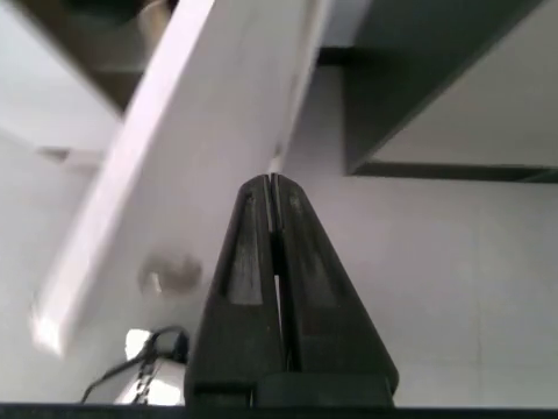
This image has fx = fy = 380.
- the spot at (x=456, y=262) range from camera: 106.0 cm.
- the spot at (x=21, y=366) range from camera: 99.4 cm.
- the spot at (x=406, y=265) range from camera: 105.5 cm.
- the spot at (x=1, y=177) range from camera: 100.7 cm.
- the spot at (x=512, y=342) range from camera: 106.5 cm.
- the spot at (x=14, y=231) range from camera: 100.8 cm.
